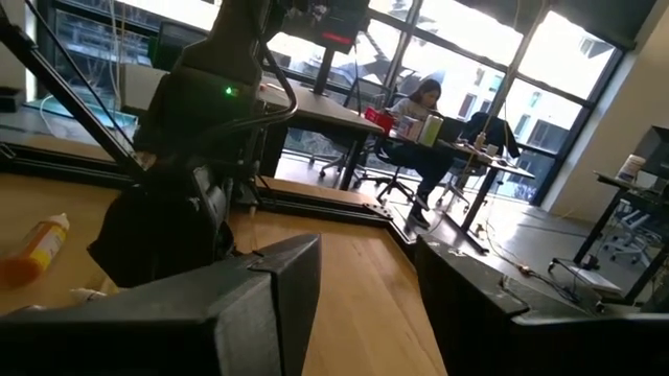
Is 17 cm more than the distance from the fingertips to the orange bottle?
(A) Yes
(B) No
(B)
